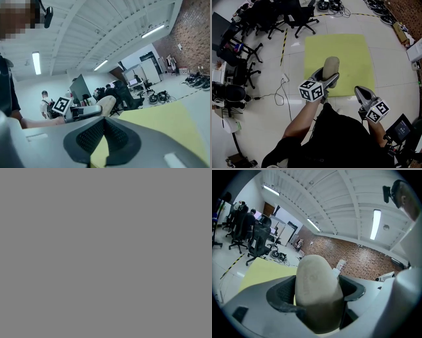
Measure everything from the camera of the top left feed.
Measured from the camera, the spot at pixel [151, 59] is twelve feet away.
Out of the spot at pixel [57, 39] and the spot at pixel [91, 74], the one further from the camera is the spot at pixel [91, 74].
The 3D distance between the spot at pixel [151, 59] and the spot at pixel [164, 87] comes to seven feet.
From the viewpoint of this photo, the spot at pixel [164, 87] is eight feet away.
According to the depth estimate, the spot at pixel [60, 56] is seven feet from the camera.
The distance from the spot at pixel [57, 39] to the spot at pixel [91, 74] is ten feet.
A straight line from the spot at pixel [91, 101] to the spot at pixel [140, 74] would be twelve feet long.
